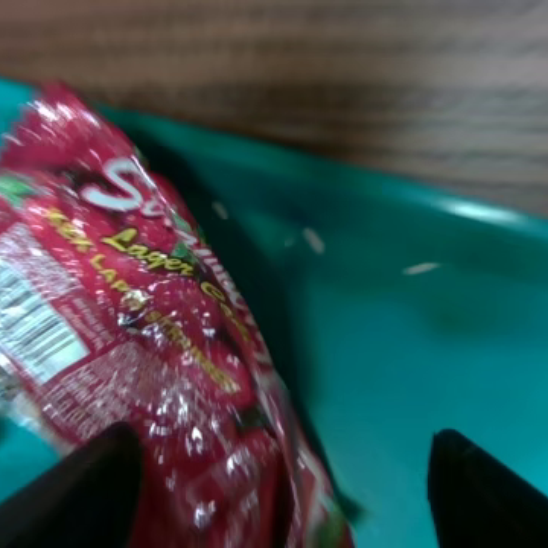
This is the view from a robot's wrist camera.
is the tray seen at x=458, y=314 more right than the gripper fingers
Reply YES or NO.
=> YES
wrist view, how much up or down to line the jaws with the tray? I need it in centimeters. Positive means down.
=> -1.1
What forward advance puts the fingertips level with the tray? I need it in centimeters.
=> 3.3
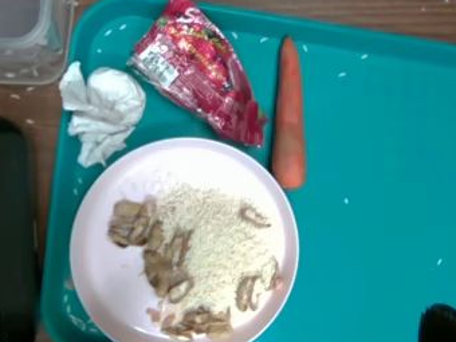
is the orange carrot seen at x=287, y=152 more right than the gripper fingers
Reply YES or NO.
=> YES
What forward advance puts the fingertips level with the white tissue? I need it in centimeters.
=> 25.1
